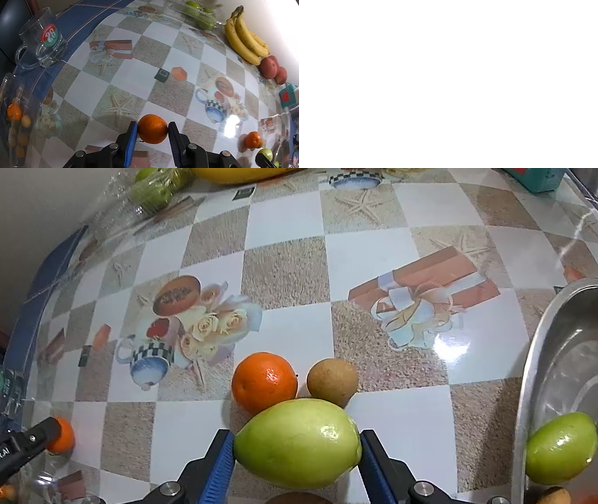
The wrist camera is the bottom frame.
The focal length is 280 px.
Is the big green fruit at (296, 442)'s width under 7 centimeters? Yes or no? yes
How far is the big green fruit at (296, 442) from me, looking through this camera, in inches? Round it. approx. 4 inches
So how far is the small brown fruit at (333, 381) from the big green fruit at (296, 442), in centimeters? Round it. approx. 5 centimeters
